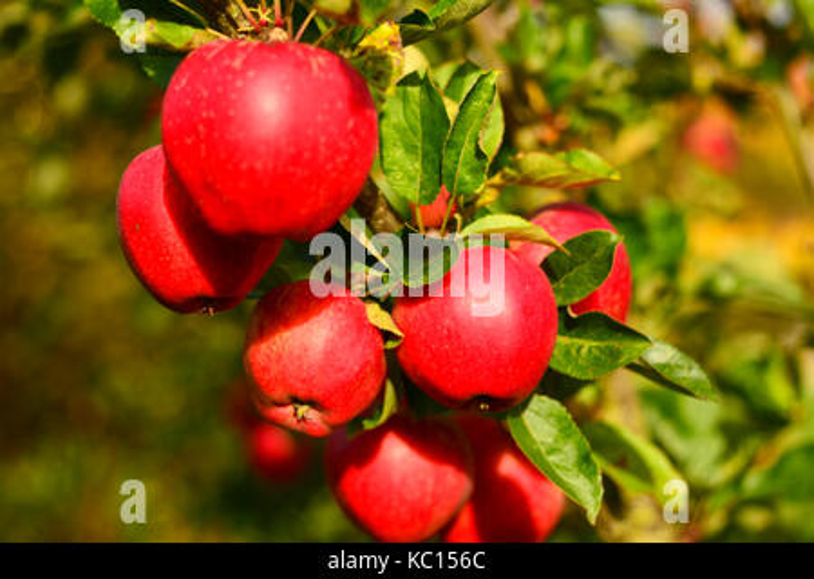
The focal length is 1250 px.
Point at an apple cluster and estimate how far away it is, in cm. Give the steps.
Position in the image: (328, 348)
Opposite edges: (172, 80), (545, 536)
Span in the image = √((545 - 172)² + (536 - 80)²) = 589 px
Actual span ≈ 22.5 cm
Depth = focal length · actual span / span in the image = 1250 · 22.5 / 589 = 47.8 cm
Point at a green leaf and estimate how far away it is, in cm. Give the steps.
Position in the image: (413, 140)
Opposite edges: (413, 201), (415, 73)
Span in the image = √((415 - 413)² + (201 - 73)²) = 128 px
Actual span ≈ 5.1 cm
Depth = focal length · actual span / span in the image = 1250 · 5.1 / 128 = 49.8 cm
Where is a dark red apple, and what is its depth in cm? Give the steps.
Position in the image: (270, 136)
Opposite edges: (167, 94), (366, 174)
Span in the image = √((366 - 167)² + (174 - 94)²) = 214 px
Actual span ≈ 7.4 cm
Depth = focal length · actual span / span in the image = 1250 · 7.4 / 214 = 43.2 cm
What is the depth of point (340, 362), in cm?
48.1
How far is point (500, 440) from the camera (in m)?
0.607
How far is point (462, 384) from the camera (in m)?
0.480
